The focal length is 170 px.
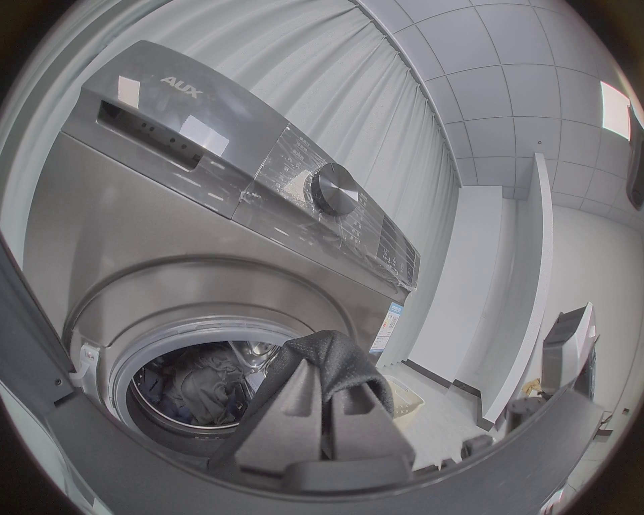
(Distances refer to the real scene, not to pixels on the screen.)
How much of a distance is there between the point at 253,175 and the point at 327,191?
0.245ft

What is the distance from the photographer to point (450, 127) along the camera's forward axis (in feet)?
5.176

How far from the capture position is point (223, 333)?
15.4 cm

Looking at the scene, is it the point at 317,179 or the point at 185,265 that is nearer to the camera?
the point at 185,265

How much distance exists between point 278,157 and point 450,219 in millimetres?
2839

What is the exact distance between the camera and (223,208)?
5.25 inches

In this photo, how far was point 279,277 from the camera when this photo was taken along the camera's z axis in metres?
0.183

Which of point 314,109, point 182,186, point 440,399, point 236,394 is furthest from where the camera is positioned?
point 440,399

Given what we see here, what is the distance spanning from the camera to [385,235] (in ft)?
0.883

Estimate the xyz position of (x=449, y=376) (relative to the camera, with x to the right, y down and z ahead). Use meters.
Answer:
(1.632, 1.510, 1.592)

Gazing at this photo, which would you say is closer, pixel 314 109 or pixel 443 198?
pixel 314 109

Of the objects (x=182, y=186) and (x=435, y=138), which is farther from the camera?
(x=435, y=138)

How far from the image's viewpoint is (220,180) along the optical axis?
0.126 m

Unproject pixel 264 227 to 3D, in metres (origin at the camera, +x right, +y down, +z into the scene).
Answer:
(-0.052, -0.027, 0.157)

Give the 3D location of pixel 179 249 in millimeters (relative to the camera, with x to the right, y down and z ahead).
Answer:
(-117, -6, 121)

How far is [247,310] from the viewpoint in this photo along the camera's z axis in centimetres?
17.3

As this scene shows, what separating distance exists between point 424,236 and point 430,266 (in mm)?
478

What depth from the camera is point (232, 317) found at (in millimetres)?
164

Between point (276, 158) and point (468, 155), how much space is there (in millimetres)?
3029

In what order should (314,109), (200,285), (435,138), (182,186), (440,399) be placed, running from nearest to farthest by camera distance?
(182,186) → (200,285) → (314,109) → (440,399) → (435,138)

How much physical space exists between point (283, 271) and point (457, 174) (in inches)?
129.05

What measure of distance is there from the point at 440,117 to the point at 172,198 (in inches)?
107.72

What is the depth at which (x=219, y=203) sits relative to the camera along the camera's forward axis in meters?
0.131
